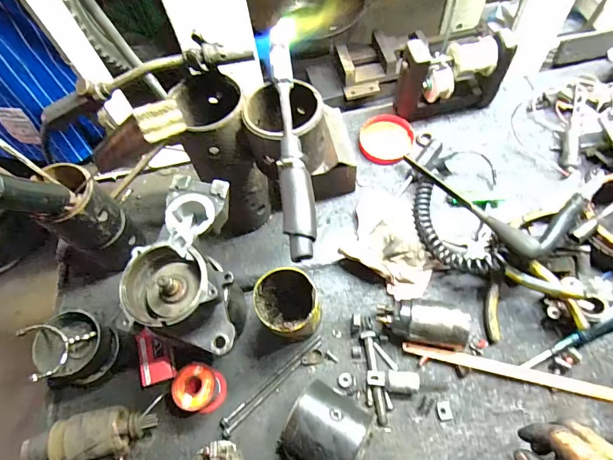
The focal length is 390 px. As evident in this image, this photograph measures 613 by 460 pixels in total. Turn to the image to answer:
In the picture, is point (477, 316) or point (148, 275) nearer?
point (148, 275)

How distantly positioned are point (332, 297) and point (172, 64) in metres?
0.356

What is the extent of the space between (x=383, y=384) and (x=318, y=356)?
0.296 ft

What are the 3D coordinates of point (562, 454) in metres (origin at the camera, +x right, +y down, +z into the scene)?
(0.222, 0.194, 0.338)

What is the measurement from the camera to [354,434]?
16.17 inches

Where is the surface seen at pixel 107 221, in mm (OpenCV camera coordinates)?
(-252, -11, 496)

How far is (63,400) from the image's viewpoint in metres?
0.500

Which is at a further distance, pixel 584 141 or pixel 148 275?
pixel 584 141

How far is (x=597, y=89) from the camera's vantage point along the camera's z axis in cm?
62.8

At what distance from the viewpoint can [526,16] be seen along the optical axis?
2.413 ft

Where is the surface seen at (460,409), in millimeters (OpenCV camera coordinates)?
(189, 221, 479)

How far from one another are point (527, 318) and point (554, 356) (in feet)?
0.179

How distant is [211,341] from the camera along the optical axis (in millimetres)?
419

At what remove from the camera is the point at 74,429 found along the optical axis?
446 mm

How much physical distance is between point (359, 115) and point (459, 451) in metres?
0.517

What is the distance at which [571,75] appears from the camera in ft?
2.115

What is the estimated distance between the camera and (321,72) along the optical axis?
3.041 feet

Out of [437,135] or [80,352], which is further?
[437,135]

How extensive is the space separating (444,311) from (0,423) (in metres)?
1.496

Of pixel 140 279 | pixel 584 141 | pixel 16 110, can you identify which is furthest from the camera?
pixel 16 110

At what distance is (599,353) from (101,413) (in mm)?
612

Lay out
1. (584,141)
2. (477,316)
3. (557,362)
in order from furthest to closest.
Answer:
(584,141) > (477,316) > (557,362)

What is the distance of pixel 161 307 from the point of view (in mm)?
412
